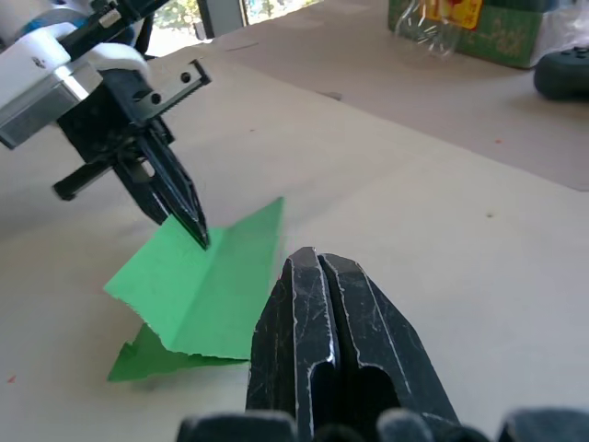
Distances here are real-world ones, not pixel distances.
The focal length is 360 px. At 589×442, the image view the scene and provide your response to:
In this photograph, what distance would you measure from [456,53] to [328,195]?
0.290 metres

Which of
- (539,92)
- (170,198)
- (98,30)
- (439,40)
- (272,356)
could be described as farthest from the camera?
(439,40)

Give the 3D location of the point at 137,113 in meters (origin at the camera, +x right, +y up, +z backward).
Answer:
(-0.085, 0.056, -0.192)

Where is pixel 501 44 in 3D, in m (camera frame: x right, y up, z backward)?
(0.217, 0.183, -0.373)

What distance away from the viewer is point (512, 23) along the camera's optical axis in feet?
1.161

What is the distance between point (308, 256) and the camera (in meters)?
0.083

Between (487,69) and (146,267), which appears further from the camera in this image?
(487,69)

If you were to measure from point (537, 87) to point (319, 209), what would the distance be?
9.73 inches

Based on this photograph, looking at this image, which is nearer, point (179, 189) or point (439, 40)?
point (179, 189)

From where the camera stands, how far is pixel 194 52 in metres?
0.565

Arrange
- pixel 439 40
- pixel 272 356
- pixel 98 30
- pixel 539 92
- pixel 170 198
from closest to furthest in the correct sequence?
pixel 272 356, pixel 98 30, pixel 170 198, pixel 539 92, pixel 439 40

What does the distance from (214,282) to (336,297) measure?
0.150 m

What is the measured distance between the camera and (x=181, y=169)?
0.212m

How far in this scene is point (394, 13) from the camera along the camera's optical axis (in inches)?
17.96

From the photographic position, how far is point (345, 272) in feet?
0.254

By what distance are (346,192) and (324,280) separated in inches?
7.47

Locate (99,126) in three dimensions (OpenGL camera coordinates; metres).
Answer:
(-0.105, 0.049, -0.191)

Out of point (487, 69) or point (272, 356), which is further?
point (487, 69)

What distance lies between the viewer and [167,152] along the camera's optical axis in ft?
0.684

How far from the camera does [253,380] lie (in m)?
0.060

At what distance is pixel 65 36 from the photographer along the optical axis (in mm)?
155
